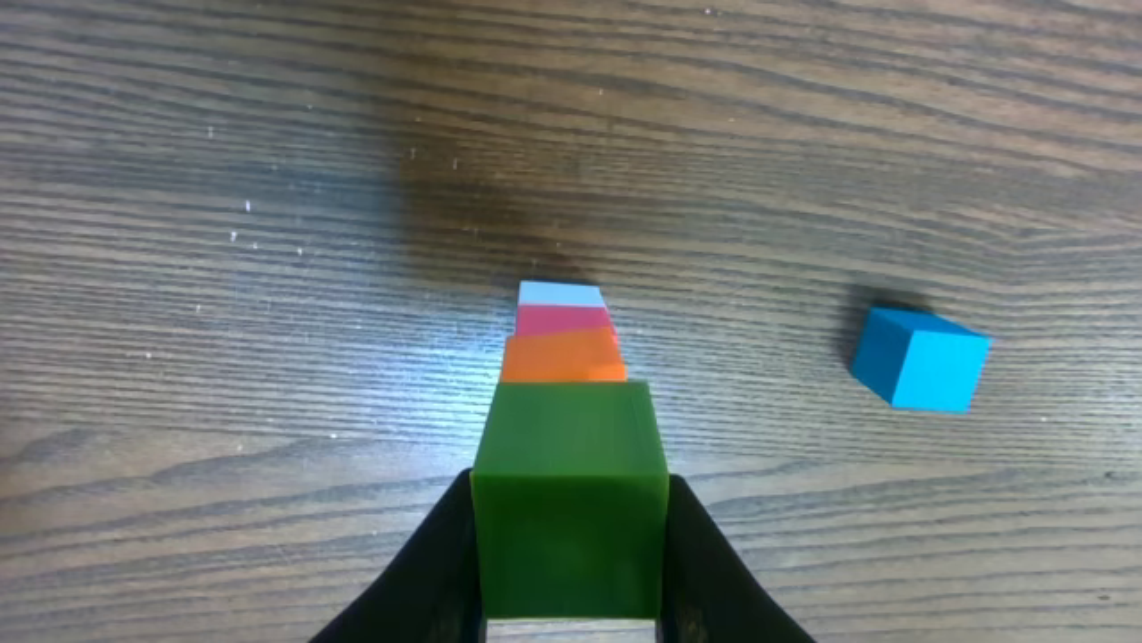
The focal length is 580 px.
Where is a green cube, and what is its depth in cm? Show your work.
Pixel: (568, 472)
Edges: (473, 500), (666, 500)
Apparent span = 666 − 473 = 193 px
Actual span ≈ 2.6 cm
Distance from the camera = focal length × actual span ÷ apparent span = 580 × 2.6 ÷ 193 = 7.8 cm
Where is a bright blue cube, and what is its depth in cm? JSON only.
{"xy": [921, 356], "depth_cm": 18.0}
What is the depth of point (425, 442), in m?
0.21
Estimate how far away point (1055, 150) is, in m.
0.19
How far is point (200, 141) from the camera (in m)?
0.17
